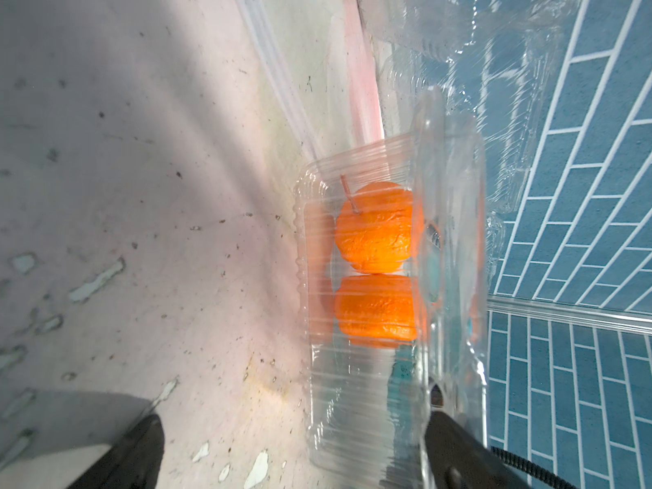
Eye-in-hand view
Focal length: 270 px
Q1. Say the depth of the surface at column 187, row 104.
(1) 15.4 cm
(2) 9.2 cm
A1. 2

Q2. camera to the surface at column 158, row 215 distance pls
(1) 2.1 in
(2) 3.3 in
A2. 2

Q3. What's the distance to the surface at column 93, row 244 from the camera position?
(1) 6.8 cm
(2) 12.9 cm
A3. 1

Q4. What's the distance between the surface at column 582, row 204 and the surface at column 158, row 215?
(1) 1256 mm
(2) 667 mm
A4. 2

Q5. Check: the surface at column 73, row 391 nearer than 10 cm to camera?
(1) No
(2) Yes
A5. 2

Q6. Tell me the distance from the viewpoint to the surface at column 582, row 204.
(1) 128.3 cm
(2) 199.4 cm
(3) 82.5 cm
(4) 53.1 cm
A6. 4

